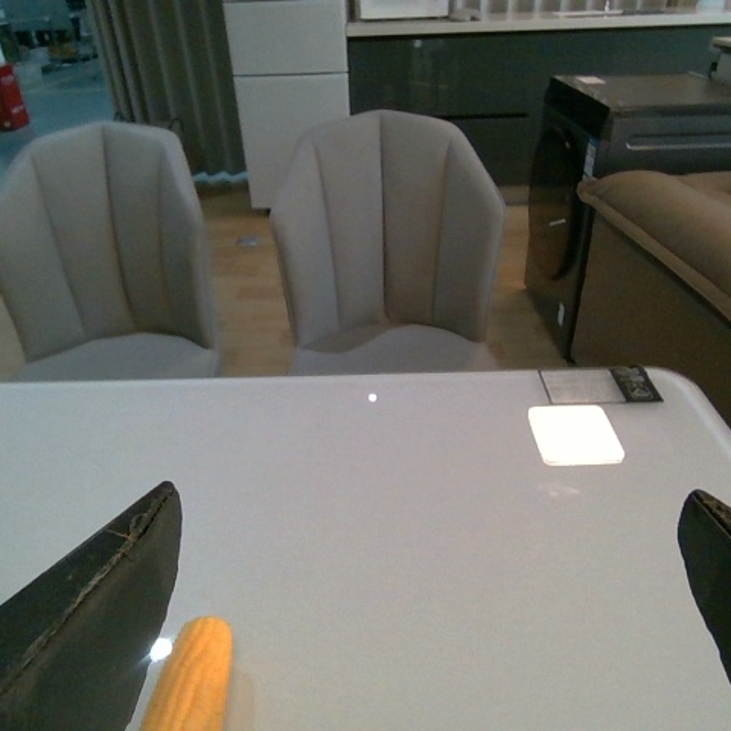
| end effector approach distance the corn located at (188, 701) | 14.2 centimetres |
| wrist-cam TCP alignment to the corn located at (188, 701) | Left 12.6 centimetres, down 29.0 centimetres |
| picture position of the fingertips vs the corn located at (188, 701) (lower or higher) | Higher |
